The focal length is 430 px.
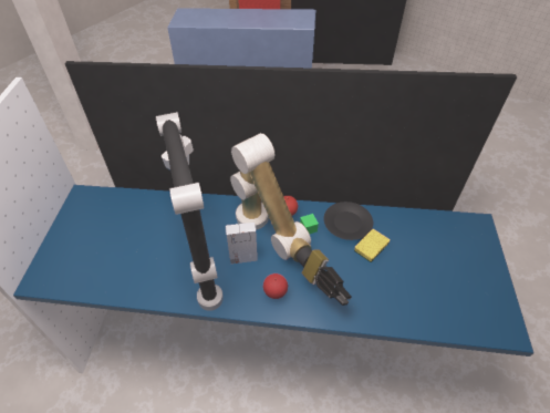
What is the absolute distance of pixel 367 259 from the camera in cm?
144.4

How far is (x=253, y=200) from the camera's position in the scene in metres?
1.443

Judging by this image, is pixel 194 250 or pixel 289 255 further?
pixel 289 255

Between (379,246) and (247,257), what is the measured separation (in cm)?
43.9

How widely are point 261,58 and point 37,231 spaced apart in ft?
4.730

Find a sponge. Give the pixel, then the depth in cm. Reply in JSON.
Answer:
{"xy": [372, 245], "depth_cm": 145.8}

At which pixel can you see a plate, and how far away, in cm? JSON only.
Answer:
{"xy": [348, 220], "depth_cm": 155.2}

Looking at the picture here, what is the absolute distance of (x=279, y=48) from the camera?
2.239 m

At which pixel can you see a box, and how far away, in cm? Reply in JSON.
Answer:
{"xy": [241, 243], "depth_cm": 135.4}

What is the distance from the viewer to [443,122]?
64.51 inches

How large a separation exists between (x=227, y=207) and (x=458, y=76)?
921mm

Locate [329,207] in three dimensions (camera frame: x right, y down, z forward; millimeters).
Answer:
(196, 3, 1576)

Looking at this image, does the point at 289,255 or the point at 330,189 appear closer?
the point at 289,255

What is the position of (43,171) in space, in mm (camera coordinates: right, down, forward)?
(-823, -126, 1465)

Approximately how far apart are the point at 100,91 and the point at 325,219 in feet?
3.355

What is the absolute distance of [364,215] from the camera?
1559 mm

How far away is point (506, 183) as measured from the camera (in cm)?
263.3

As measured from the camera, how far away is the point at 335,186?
195.5cm

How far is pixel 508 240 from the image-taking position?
7.756ft
